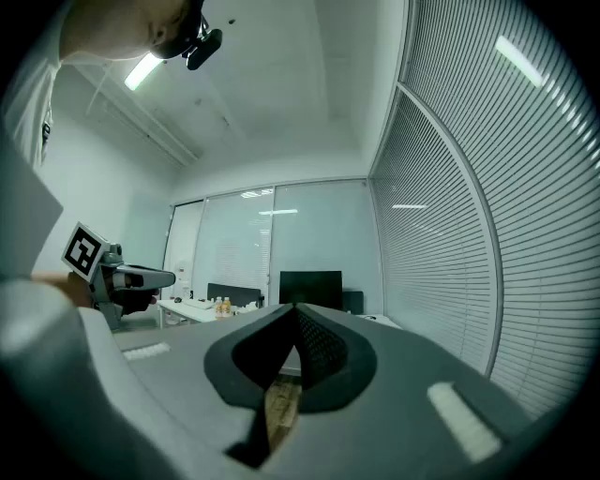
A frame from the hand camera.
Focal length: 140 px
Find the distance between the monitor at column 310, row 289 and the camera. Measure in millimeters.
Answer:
roughly 1248 millimeters
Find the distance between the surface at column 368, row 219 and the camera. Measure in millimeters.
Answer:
roughly 1457 millimeters
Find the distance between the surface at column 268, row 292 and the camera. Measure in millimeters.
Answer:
roughly 1478 millimeters
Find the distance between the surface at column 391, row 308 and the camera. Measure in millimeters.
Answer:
roughly 1050 millimeters
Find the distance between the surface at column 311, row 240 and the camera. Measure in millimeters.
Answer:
roughly 1526 millimeters
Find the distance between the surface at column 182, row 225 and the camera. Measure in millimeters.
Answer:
roughly 2025 millimeters
